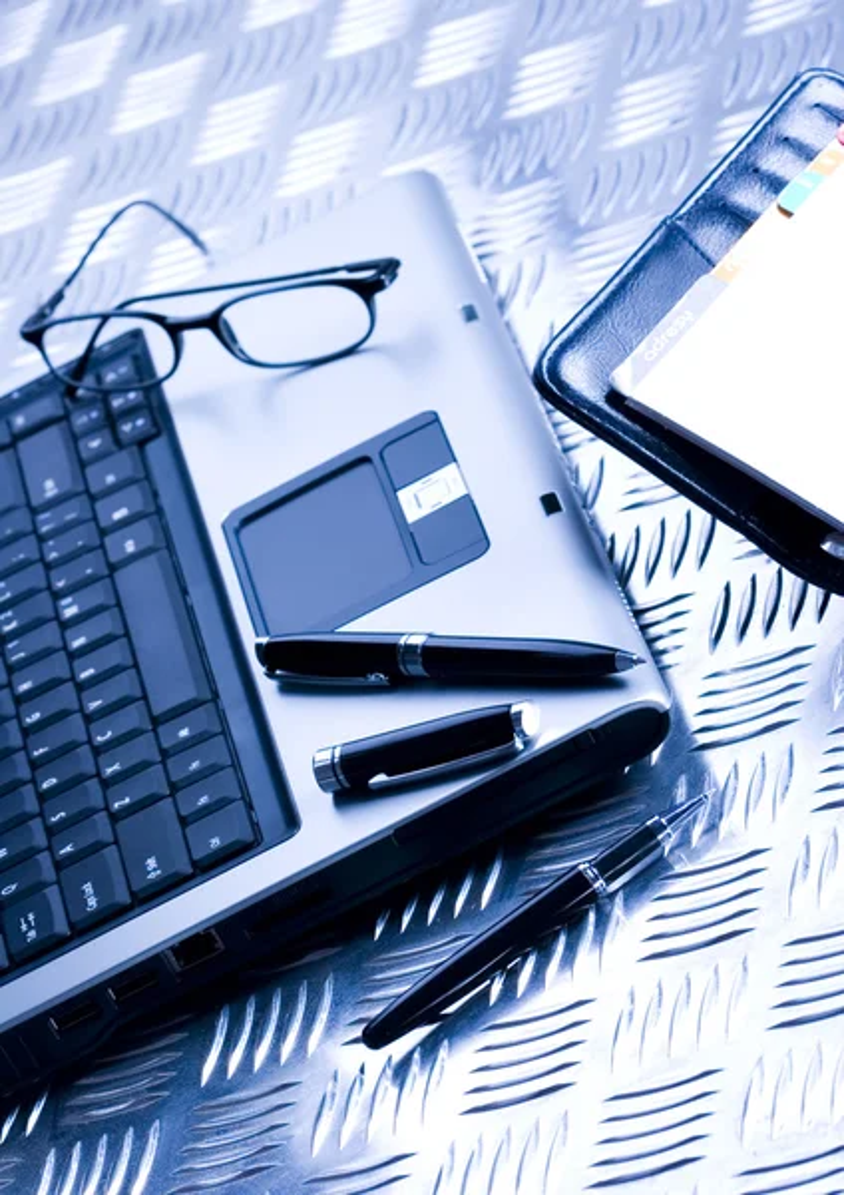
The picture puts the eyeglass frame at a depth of 793 millimetres.
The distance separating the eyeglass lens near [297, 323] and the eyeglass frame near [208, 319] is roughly 32 millimetres.
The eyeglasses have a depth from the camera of 808 millimetres.
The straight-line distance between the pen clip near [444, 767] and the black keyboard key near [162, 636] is 119 millimetres.
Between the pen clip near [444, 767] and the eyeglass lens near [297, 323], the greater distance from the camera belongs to the eyeglass lens.
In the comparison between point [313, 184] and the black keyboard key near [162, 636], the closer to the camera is the black keyboard key near [162, 636].
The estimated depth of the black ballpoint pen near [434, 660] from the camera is 697 millimetres.
